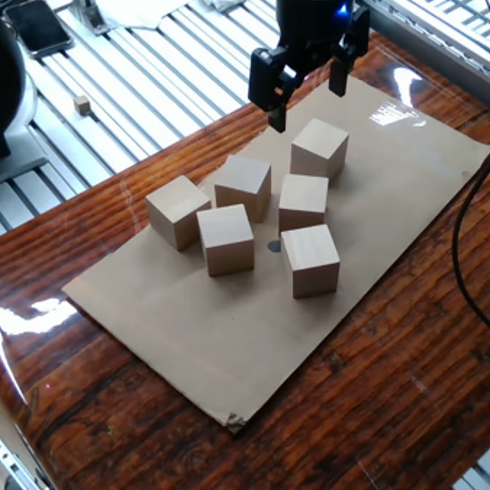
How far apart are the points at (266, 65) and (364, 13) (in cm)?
12.9
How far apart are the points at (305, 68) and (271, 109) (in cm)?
5.6
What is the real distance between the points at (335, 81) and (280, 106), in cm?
9.4
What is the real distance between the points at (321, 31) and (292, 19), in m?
0.029
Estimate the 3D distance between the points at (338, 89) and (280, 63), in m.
0.097
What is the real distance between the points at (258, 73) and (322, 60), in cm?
7.7
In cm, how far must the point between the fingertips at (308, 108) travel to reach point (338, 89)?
4.3
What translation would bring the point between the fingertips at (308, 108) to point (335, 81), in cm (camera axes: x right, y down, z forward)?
3.1, -3.1, 0.8
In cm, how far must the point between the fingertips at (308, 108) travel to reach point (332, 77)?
4.6
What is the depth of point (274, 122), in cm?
70.8
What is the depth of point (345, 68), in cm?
73.4
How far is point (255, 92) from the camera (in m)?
0.676
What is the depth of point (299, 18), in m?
0.619
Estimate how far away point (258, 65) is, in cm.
64.7
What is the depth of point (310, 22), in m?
0.618
